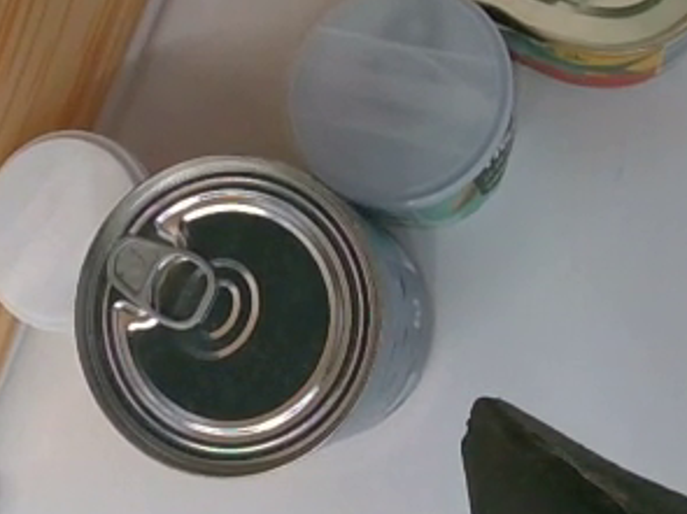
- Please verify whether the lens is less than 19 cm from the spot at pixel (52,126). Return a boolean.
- false
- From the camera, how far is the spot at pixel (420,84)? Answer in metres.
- approx. 0.272 m
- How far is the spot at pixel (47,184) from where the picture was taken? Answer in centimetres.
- approx. 28.9 cm
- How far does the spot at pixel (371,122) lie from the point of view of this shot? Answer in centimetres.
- approx. 27.3 cm
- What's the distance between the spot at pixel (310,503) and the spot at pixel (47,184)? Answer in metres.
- approx. 0.152 m
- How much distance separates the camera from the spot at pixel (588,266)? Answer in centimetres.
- approx. 32.5 cm
